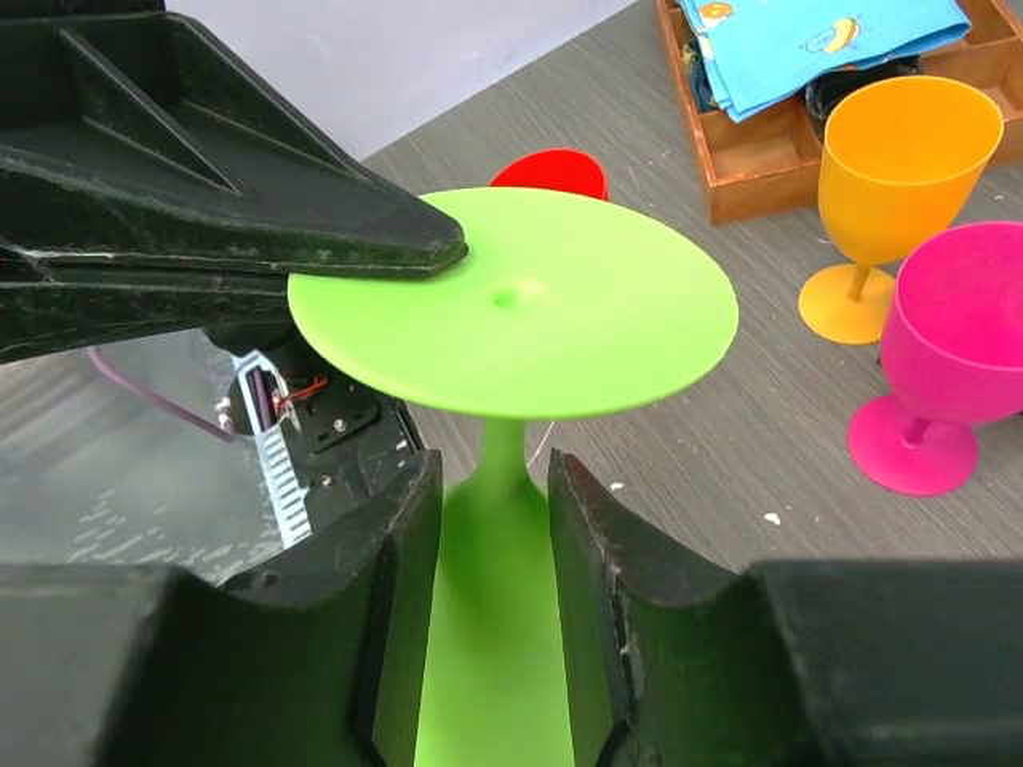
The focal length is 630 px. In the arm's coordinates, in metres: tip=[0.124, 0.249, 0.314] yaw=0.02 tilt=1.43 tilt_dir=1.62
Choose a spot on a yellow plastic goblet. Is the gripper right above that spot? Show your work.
Yellow plastic goblet: pixel (911, 143)
Spot straight below the gripper: (630, 660)
Error right in the picture ≈ 0.212 m
Error up in the picture ≈ 0.260 m
Picture right, in the arm's axes = (cos(yaw), sin(yaw)) = (cos(0.02), sin(0.02)) = (1.000, 0.020)
Picture up, in the arm's axes = (-sin(yaw), cos(yaw)) = (-0.020, 1.000)
Move = error right · picture right + error up · picture up = 0.212 · (1.000, 0.020) + 0.260 · (-0.020, 1.000) = (0.207, 0.264) m
Target = tip + move = (0.124, 0.249) + (0.207, 0.264) = (0.331, 0.513) m
Length of the move = √(0.207² + 0.264²) = 0.335 m
Lined up (within 0.02 m)? 0.335 ≥ 0.02, so no
